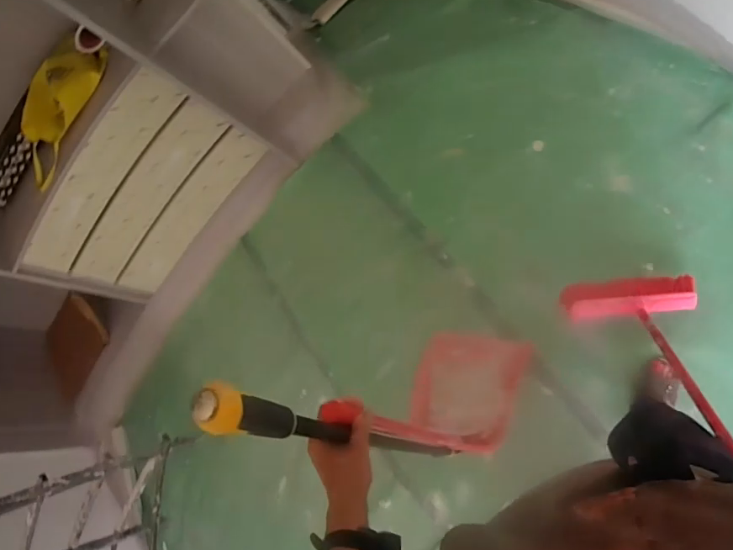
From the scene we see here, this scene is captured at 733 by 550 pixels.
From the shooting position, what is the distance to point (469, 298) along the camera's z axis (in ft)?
4.612

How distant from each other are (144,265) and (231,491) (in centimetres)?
110.0

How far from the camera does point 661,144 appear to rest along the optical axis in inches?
49.43

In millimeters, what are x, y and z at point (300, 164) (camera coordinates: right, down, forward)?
(-240, -371, 1739)

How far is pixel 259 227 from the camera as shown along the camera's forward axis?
1.795m

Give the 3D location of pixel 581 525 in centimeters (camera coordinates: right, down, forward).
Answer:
(12.1, 14.8, 26.0)

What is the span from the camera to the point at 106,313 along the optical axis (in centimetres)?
202.1

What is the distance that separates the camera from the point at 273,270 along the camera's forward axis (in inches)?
67.76

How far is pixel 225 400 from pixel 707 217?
1302mm

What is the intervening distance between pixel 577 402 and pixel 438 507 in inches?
19.35

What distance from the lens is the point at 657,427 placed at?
1.015 ft

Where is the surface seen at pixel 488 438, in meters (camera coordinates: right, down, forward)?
(0.273, 0.374, 1.124)

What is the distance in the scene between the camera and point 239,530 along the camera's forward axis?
5.370 ft

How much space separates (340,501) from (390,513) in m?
0.960

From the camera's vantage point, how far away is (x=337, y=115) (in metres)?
1.734

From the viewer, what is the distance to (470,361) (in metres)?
1.178
